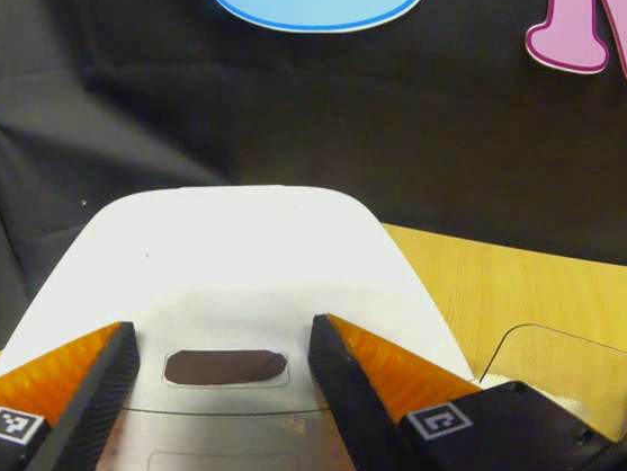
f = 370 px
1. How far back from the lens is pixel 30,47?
~40.4 centimeters
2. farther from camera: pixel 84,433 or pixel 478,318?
pixel 478,318
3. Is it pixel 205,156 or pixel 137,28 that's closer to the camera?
pixel 137,28
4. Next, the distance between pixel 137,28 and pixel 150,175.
~30.9 centimeters
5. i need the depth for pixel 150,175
~61.0 centimeters
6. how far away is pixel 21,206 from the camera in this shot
~53.0 centimeters
